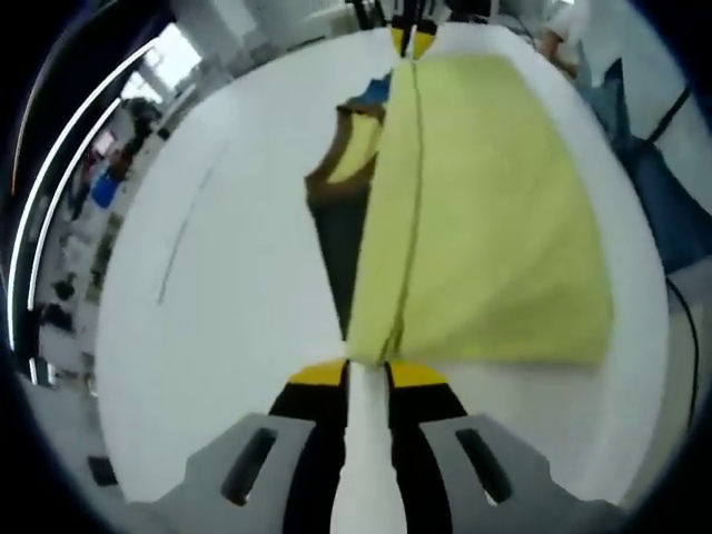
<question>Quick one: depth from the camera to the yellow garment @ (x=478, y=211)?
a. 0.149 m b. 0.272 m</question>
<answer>a</answer>
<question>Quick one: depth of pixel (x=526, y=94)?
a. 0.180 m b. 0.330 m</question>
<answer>a</answer>
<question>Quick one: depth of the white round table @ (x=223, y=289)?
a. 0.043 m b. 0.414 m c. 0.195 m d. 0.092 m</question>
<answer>c</answer>
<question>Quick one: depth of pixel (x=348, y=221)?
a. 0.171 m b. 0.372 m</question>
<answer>a</answer>
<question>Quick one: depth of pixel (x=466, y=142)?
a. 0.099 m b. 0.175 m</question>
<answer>b</answer>
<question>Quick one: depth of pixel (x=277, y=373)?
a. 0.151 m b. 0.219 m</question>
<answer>a</answer>
